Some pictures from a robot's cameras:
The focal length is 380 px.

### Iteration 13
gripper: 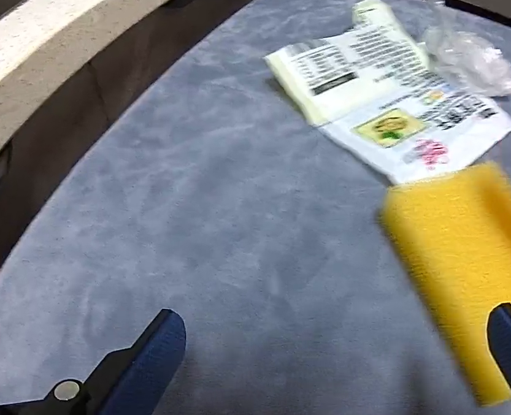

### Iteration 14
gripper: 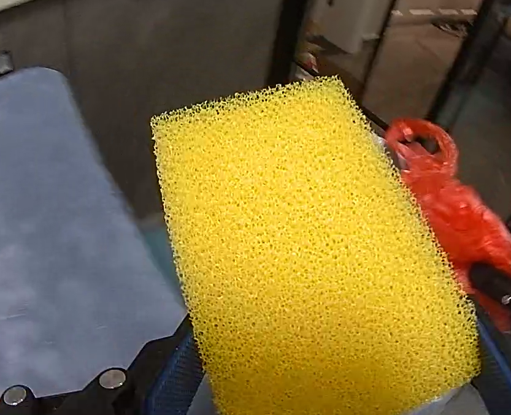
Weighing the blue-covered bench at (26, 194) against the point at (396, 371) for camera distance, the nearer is the point at (396, 371).
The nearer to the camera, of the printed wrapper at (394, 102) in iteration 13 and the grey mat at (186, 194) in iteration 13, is the grey mat.
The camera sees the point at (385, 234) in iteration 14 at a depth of 11.3 cm.
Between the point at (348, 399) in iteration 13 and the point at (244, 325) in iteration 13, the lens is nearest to the point at (348, 399) in iteration 13.
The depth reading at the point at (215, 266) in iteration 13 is 19.6 cm.
